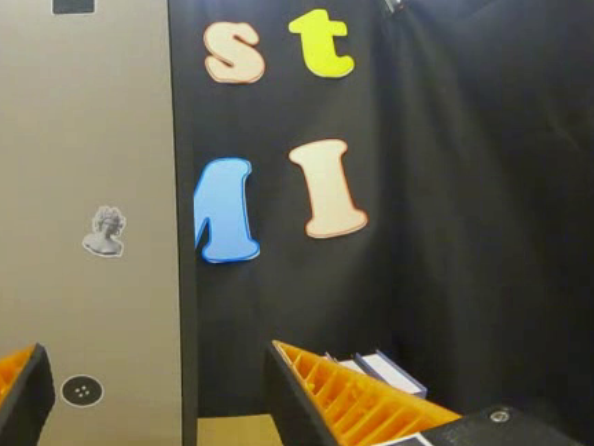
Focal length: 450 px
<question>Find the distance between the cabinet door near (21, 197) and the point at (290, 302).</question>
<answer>827 mm</answer>
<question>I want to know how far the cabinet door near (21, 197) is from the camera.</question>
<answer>324 mm</answer>
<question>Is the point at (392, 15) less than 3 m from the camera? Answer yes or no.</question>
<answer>Yes</answer>
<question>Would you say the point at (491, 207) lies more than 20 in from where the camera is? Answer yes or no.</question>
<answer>Yes</answer>
